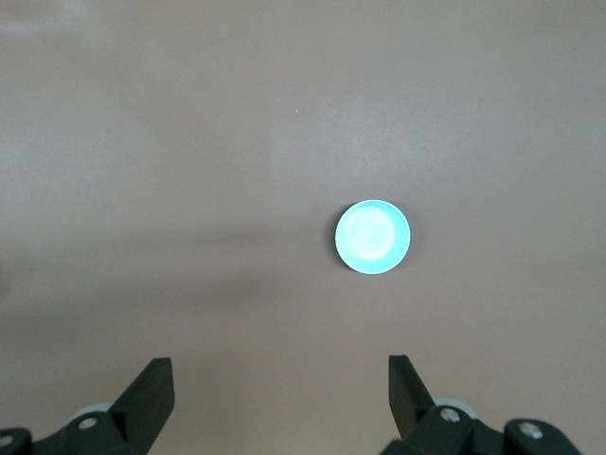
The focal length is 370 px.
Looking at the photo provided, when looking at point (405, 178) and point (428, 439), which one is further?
point (405, 178)

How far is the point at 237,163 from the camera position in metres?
0.620

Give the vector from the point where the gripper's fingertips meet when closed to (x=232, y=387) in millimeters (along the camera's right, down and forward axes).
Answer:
(-124, 232, 510)

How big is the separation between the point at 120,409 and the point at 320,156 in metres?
0.539

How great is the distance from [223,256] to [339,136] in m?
0.285

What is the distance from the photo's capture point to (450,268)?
0.639 meters

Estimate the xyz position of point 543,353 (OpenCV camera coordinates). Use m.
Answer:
(0.432, 0.225, 0.657)

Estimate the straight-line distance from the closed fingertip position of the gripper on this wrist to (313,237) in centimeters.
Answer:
47.4

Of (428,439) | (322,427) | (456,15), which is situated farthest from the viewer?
(322,427)

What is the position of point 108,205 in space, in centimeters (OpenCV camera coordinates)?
(-34.2, -4.1, 63.3)

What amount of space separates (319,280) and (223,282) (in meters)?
0.169

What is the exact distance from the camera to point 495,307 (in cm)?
64.7

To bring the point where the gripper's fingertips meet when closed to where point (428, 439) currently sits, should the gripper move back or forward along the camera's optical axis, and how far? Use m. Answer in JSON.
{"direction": "back", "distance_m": 0.070}

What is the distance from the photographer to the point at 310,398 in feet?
2.214

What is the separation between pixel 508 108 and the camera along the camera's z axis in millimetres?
602

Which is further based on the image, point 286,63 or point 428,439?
point 286,63

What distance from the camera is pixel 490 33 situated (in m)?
0.587

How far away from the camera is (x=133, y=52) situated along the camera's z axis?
0.598 metres

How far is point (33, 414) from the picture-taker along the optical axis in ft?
2.250

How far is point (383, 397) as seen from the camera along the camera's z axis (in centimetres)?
67.1

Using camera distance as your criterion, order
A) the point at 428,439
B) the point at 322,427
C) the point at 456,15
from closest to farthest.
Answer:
the point at 428,439
the point at 456,15
the point at 322,427

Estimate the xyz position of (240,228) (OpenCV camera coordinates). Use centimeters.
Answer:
(-11.1, 0.0, 63.5)

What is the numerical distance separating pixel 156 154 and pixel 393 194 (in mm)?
408

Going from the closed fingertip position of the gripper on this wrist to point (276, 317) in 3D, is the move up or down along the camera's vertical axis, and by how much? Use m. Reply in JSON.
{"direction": "down", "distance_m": 0.097}

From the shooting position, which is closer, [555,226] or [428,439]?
[428,439]

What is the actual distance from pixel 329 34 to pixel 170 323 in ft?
1.855

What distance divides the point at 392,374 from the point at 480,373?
62.8cm
